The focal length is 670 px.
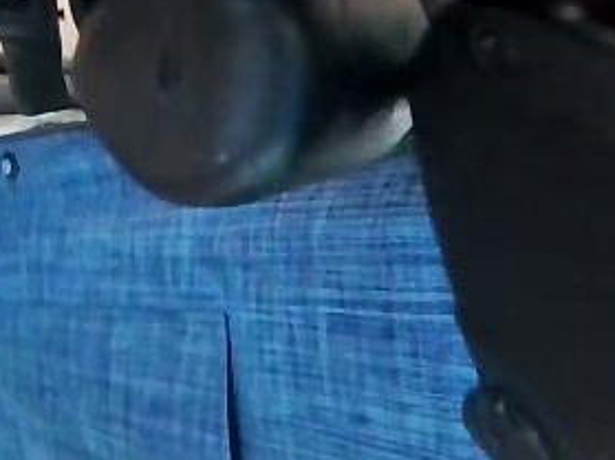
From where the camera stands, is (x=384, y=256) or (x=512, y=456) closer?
(x=512, y=456)

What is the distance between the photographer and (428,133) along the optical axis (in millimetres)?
75

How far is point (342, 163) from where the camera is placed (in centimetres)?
7.4

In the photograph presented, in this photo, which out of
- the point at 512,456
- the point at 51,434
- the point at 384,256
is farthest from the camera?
the point at 51,434

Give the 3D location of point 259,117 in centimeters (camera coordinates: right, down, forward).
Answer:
(-0.5, -1.1, 6.5)

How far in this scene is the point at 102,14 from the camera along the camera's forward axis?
0.072 metres

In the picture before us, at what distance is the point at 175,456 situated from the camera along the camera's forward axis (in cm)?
26.6

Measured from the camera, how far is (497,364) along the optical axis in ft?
0.261

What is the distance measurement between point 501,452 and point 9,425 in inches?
12.33

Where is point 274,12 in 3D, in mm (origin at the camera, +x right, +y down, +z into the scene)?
(-3, -21, 62)

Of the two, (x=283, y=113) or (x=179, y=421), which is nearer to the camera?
(x=283, y=113)

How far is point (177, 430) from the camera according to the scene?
264mm

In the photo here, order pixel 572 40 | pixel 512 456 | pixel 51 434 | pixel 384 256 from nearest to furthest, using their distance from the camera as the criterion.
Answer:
pixel 572 40 → pixel 512 456 → pixel 384 256 → pixel 51 434

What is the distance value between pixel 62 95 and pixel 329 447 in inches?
5.98

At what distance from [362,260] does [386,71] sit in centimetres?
14.3

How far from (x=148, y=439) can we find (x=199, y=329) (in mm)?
60

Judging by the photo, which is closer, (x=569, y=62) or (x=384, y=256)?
(x=569, y=62)

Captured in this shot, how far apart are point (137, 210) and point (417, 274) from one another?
0.370ft

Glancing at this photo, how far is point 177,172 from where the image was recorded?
0.233 feet

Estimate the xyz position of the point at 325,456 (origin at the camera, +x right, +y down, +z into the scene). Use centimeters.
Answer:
(0.5, 7.6, 23.1)

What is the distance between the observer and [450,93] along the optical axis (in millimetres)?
70

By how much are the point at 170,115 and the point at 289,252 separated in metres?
0.156

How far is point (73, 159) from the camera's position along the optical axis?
0.269 metres
